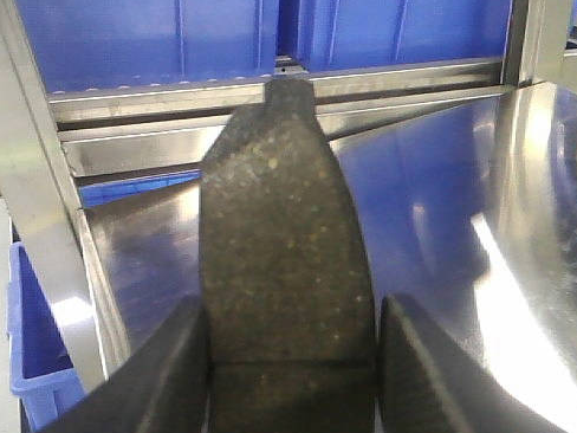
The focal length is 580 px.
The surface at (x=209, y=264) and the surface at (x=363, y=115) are 61.2cm apart.
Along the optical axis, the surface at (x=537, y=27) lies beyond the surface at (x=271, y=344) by 60.6cm.
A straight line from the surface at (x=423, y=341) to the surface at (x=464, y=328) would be 34.4cm long.
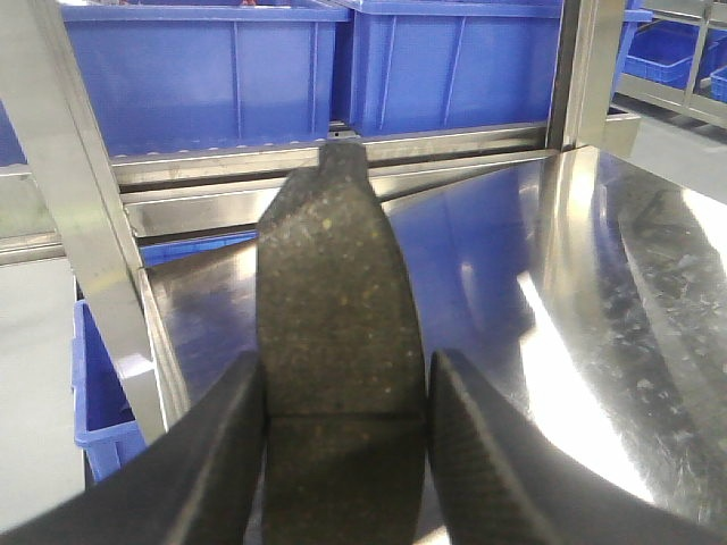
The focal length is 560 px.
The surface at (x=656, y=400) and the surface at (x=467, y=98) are 50.2cm apart.
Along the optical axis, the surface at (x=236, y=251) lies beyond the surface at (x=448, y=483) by 51.1cm.
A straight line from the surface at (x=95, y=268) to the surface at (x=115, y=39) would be 24.7cm long.
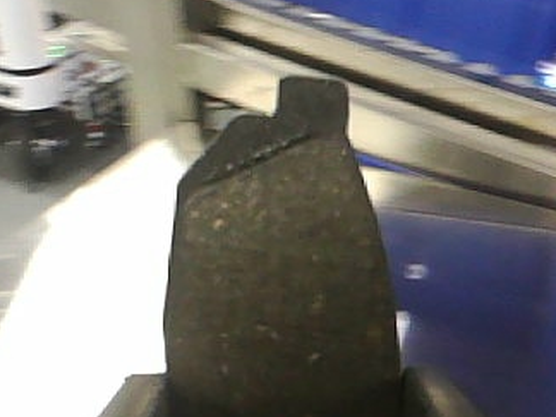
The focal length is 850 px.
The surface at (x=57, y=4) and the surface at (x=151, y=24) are 15.2cm apart.
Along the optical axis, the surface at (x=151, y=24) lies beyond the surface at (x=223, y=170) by 62.9cm.
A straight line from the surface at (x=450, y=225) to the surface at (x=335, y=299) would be 52.0cm long.
